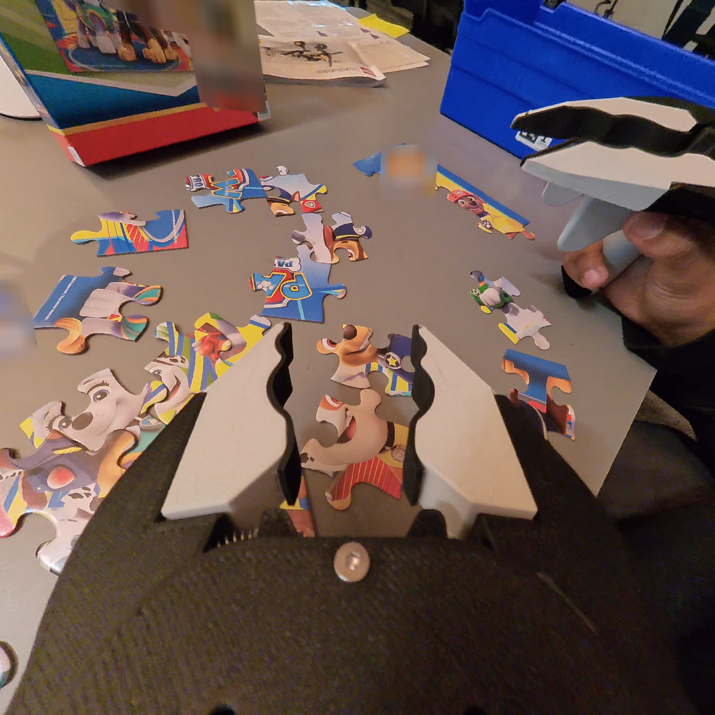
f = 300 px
Depth estimate for the spot at [525, 102], please. Answer in mm.
341 mm
Is it the case that the spot at [155, 386] is closer to the camera than the spot at [276, 199]?
yes
Give me the difference in range between the spot at [628, 335] and the spot at [242, 391], the first being farther. Answer in mm.
151 mm
The grey table near [406, 270] is how far from the camera (mm)?
247 mm
Please tell me the depth of the spot at [407, 393] as seen from the camera. Answer in mm.
190 mm
